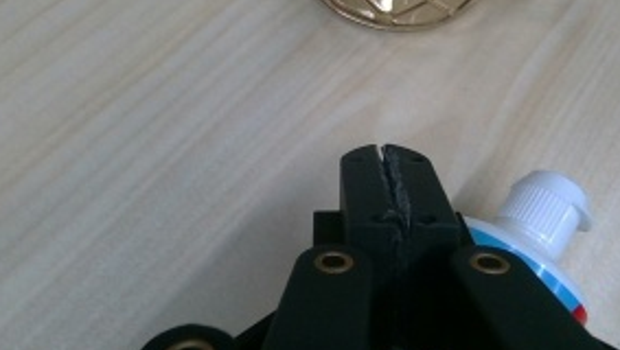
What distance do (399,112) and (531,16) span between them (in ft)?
0.203

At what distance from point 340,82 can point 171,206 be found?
6.1 cm

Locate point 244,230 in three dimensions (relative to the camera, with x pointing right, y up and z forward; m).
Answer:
(-0.017, -0.015, 0.129)

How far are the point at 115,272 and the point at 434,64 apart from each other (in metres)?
0.110

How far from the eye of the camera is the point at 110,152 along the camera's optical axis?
13.6cm

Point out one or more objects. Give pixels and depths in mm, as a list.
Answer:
- white cap (542,211): 113 mm

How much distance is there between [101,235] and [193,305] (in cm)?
3.1

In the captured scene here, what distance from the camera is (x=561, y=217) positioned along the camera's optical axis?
4.53 inches

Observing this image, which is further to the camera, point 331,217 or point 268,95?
point 268,95

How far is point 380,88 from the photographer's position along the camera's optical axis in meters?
0.145

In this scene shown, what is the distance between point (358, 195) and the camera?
8.6 cm

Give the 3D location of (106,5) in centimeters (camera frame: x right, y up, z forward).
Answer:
(-6.5, 5.4, 15.2)

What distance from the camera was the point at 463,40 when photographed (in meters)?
0.152

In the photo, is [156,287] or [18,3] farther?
[18,3]

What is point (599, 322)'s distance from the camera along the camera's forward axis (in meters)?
0.123

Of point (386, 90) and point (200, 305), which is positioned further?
point (386, 90)

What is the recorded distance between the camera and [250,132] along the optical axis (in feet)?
0.456

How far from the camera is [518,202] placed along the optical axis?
11.6 cm
